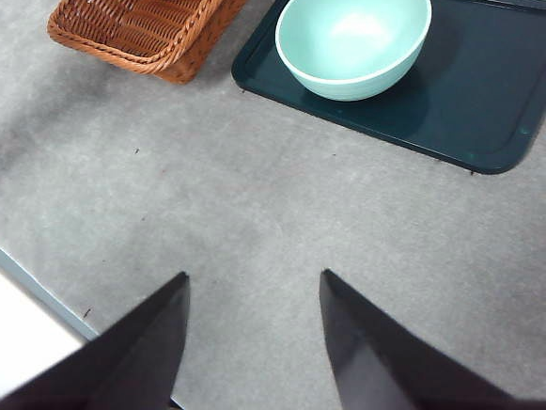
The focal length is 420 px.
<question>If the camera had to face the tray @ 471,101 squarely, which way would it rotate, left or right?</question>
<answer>right</answer>
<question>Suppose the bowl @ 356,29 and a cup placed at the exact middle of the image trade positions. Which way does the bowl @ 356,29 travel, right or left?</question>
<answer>left</answer>
